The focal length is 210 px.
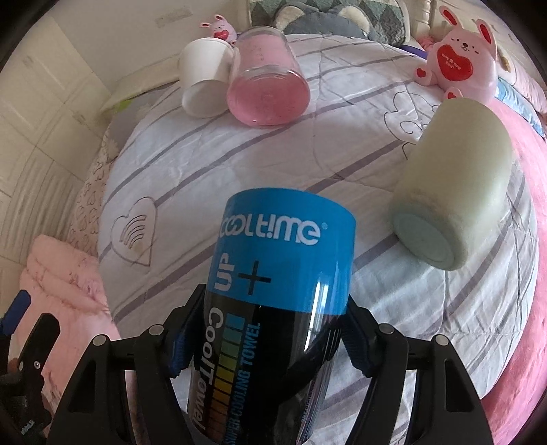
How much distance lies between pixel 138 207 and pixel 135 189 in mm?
25

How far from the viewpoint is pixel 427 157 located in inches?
3.29

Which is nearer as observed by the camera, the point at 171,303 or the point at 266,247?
the point at 266,247

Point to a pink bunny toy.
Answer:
(461, 61)

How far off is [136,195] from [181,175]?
0.177 ft

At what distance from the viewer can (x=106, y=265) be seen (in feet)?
0.52

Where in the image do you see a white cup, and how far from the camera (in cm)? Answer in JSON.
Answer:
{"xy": [202, 81], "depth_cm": 14.7}

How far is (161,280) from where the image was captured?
140mm

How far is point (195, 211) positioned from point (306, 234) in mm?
108

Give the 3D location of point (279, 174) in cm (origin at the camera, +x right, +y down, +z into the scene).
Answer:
(0.7, -4.5, 15.1)

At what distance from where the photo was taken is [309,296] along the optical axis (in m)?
0.07

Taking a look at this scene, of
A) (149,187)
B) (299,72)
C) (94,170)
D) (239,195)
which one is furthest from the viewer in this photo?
(94,170)

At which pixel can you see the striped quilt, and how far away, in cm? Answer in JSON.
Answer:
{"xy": [239, 170], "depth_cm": 15.8}

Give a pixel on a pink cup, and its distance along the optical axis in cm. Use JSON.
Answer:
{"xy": [267, 89], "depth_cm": 13.4}

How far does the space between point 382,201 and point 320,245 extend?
0.293 feet

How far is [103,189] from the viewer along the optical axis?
83.5 cm

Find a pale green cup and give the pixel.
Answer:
[454,202]

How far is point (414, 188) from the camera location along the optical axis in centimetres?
8.5

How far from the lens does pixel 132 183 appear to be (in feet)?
0.59

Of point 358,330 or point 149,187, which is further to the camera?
point 149,187

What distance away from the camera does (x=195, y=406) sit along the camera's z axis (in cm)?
6.2

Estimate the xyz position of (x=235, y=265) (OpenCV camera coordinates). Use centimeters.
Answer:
(-1.2, 1.0, 7.2)
